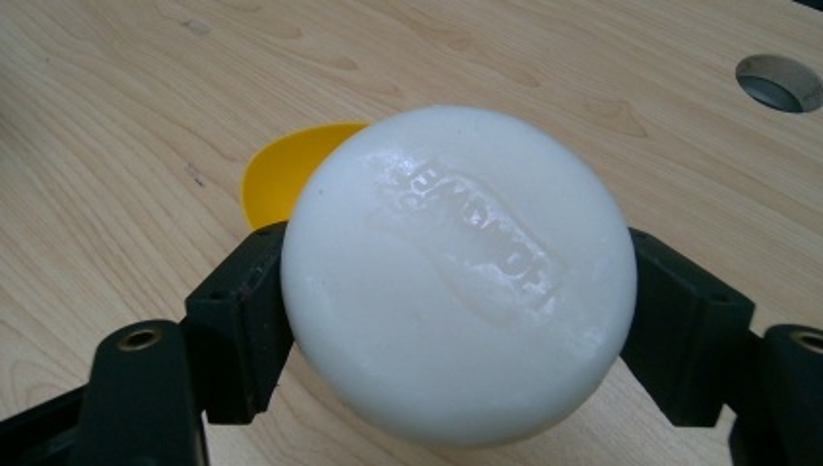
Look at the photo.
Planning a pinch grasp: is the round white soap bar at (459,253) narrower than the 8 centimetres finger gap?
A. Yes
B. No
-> A.
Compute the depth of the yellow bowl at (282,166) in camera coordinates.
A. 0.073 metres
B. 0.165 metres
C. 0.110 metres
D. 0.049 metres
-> B.
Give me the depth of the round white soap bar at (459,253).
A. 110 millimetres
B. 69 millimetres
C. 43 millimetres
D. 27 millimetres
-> B.
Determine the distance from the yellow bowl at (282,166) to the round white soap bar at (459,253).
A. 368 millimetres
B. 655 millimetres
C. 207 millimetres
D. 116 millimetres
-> D.
